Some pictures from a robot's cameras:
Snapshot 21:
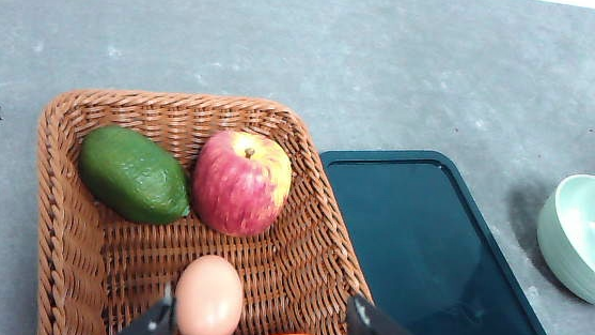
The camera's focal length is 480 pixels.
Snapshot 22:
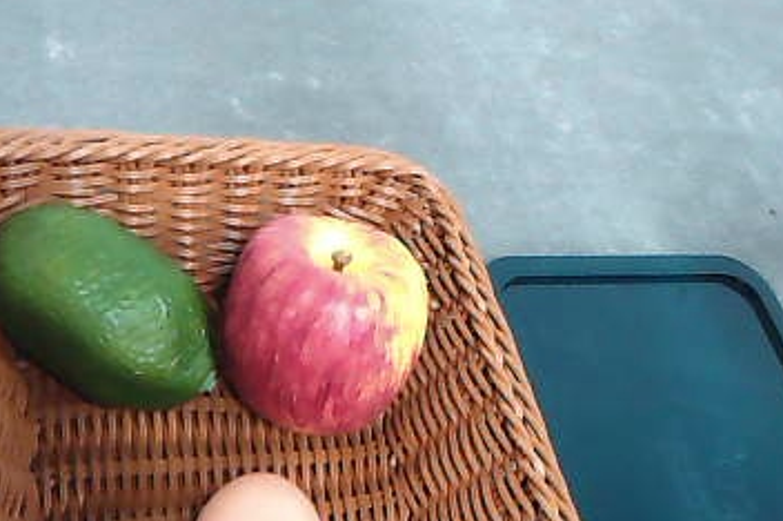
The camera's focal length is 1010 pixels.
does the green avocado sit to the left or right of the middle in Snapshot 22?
Left.
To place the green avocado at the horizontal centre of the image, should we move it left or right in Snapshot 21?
Right.
